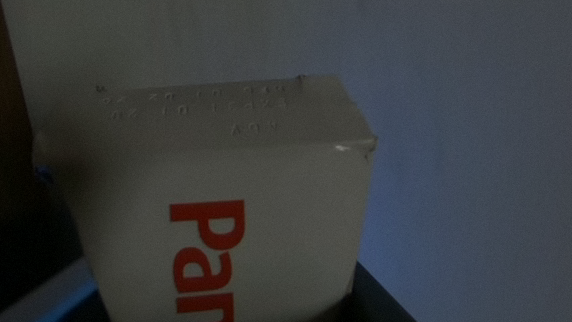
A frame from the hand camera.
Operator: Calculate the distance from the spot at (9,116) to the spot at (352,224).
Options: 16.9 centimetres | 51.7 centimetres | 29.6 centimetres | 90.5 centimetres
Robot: 16.9 centimetres
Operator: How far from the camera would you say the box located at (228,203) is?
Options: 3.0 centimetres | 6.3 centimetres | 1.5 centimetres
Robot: 6.3 centimetres
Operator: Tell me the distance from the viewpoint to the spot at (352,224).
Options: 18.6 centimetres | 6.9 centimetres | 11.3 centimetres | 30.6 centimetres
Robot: 6.9 centimetres
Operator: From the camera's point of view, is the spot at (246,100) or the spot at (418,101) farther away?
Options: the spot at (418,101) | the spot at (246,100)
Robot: the spot at (418,101)
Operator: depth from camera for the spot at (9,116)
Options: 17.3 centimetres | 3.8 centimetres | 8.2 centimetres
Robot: 17.3 centimetres
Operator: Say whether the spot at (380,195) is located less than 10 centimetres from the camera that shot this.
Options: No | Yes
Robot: No
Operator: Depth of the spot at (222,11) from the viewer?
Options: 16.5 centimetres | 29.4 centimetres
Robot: 16.5 centimetres
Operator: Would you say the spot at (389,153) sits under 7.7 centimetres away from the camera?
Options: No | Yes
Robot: No
